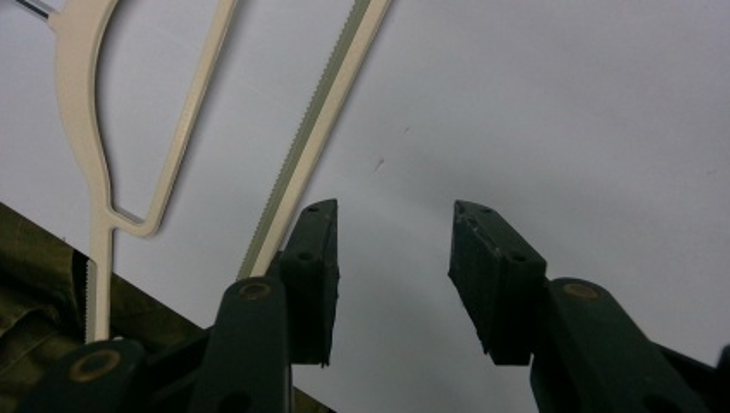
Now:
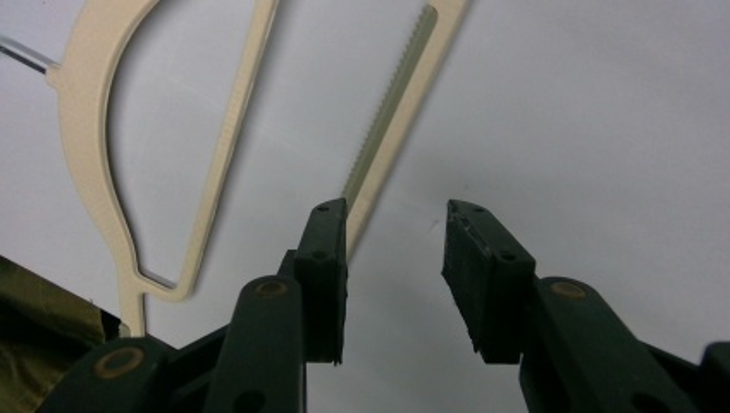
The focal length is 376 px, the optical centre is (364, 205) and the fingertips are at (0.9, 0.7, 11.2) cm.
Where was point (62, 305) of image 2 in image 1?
[36, 252]
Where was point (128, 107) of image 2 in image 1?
[117, 51]
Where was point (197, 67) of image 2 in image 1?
[180, 20]
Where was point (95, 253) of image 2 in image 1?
[73, 188]
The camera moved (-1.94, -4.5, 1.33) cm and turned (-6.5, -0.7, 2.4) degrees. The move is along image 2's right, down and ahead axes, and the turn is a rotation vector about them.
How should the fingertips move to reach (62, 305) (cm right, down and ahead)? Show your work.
Match in image 1: (36, 252)
Lens distortion: small
Corrected for the turn = (36, 252) rotated by (6.5, 0.7, -2.4) degrees = (48, 222)
Shift in y = 222 - 305 = -83 px
Pixels from centre = 222 - 205 = 17 px
Depth = (focal length * move down - pixels from centre * move ahead) / shift = (376 * (-4.5) - 17 * 1.33) / (-83) = (-1692 - 22.61) / (-83) = -1714.61 / (-83) = 20.7 cm
Right of the camera: about -16.8 cm
Down from the camera: about 5.5 cm
Offset = (right, down, depth) - fingertips = (-16.8, 5.5, 20.7) - (0.9, 0.7, 11.2) = (-17.7, 4.8, 9.5) cm
Would closing now pinch that exact spot? no
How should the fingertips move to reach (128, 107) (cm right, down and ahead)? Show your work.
Match in image 1: (117, 51)
Lens distortion: small
Corrected for the turn = (117, 51) rotated by (6.5, 0.7, -2.4) degrees = (103, 11)
Shift in y = 11 - 107 = -96 px
Pixels from centre = 11 - 205 = -194 px
Depth = (focal length * move down - pixels from centre * move ahead) / shift = (376 * (-4.5) - (-194) * 1.33) / (-96) = (-1692 - (-258.02)) / (-96) = -1433.98 / (-96) = 14.9 cm
Right of the camera: about -9.5 cm
Down from the camera: about -4.0 cm
Offset = (right, down, depth) - fingertips = (-9.5, -4.0, 14.9) - (0.9, 0.7, 11.2) = (-10.4, -4.7, 3.7) cm
Would closing now pinch that exact spot? no
